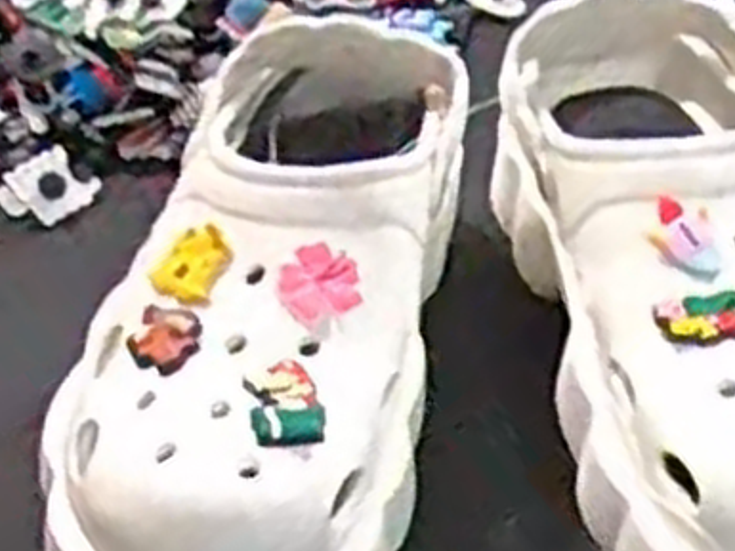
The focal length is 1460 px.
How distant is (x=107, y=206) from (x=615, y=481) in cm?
27.6

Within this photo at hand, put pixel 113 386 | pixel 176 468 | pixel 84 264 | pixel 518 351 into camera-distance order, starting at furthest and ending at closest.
pixel 84 264, pixel 518 351, pixel 113 386, pixel 176 468

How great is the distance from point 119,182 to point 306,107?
0.12 meters

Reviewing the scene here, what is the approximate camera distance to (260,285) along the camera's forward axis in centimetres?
47.0

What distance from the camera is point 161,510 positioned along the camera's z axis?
42.0 cm

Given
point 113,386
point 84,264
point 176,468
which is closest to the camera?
point 176,468

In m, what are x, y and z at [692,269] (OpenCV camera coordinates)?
(0.103, -0.002, 0.463)

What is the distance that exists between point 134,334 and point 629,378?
0.523 ft

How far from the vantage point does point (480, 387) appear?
1.856 ft

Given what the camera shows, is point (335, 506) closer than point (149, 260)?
Yes

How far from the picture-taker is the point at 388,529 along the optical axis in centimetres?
46.0

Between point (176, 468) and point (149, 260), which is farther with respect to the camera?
point (149, 260)

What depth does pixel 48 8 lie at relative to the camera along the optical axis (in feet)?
2.25

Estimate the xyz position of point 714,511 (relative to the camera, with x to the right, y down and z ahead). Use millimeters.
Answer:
(104, 70, 431)

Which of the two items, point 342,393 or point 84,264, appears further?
point 84,264

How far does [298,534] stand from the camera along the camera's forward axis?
1.374 feet

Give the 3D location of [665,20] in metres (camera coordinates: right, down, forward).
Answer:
(0.115, -0.098, 0.569)

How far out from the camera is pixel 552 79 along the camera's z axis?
574mm

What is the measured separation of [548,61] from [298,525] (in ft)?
0.76

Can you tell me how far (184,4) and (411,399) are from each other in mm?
280

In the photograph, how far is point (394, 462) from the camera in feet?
1.53

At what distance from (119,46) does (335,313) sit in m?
0.26

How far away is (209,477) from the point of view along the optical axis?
419 mm
